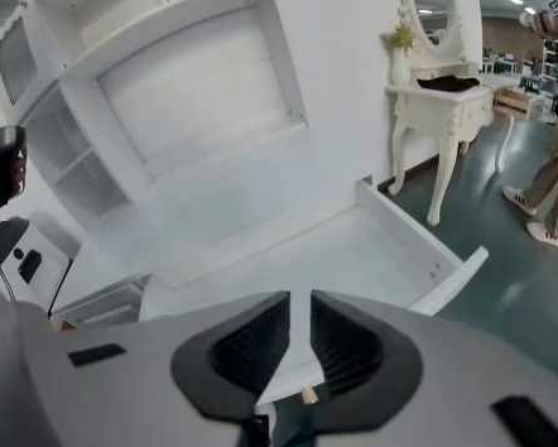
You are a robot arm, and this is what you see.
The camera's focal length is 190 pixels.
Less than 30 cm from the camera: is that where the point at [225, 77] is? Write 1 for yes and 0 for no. 0
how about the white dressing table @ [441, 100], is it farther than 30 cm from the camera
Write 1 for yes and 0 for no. 1
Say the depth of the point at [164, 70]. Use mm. 552 mm.
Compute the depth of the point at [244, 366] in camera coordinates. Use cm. 7.6 cm.
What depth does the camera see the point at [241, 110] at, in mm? 739 mm.
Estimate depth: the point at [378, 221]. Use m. 0.409 m.
